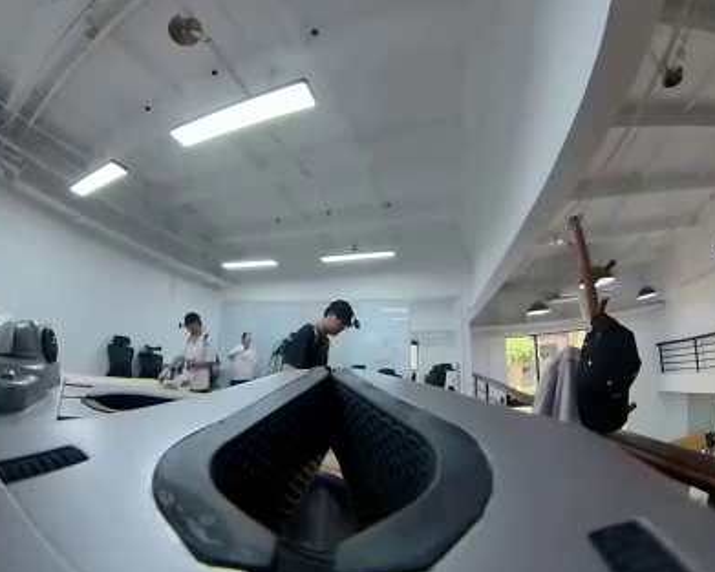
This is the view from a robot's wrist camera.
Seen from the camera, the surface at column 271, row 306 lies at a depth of 17.8 ft.
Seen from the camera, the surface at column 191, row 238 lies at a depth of 15.4 ft.
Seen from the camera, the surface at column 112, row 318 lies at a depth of 11.9 ft.
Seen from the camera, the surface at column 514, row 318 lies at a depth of 18.2 ft.
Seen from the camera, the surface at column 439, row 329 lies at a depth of 16.3 ft.
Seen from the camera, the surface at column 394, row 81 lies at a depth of 7.0 ft.
